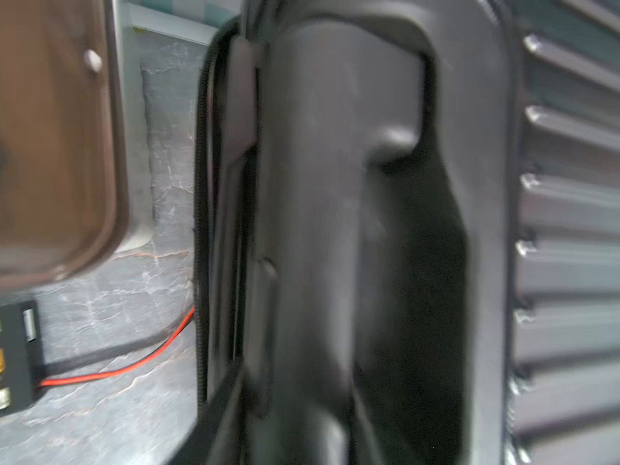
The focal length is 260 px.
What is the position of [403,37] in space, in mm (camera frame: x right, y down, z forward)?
(26, -51, 74)

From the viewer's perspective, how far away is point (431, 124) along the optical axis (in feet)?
0.26

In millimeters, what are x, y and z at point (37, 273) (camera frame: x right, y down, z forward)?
(-91, 13, 80)

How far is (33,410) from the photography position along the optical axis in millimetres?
176

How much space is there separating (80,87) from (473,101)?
0.13 meters

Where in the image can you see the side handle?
(318,201)

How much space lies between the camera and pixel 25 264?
0.253 feet

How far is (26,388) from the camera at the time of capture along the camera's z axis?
163 mm

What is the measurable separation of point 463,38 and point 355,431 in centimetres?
10.5

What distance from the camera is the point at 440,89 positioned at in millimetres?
77

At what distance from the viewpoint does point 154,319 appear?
21.0 cm

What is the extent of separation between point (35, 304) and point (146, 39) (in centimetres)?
22.2

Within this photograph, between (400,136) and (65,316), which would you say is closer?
(400,136)

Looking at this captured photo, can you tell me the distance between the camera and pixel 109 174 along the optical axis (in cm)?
8.6

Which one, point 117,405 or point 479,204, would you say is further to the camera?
point 117,405

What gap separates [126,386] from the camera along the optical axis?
0.655ft

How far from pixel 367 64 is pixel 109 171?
3.52 inches
